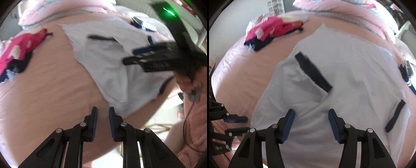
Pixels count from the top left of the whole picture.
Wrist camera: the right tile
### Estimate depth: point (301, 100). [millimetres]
about 139 mm

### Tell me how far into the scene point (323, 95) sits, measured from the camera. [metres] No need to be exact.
about 0.14 m

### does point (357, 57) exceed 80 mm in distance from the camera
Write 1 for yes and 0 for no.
1

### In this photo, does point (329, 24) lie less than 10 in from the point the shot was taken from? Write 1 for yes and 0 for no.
0

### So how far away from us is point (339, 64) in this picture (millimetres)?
about 185 mm

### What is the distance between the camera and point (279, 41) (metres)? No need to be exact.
about 0.26 m

